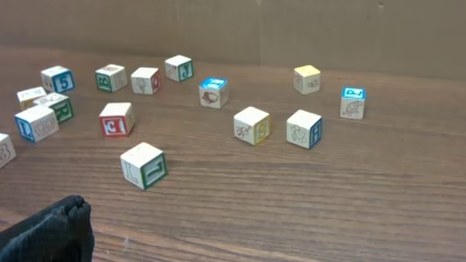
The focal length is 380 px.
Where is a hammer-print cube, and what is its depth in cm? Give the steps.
Location: (118, 114)
Opposite edges: (117, 103), (117, 136)
Apparent span = 136 - 103 = 33 px
Real span ≈ 4.0 cm
Depth = focal length * real span / apparent span = 380 * 4.0 / 33 = 46.1 cm
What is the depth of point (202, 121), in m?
0.486
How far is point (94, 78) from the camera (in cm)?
60.3
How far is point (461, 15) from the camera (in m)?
0.563
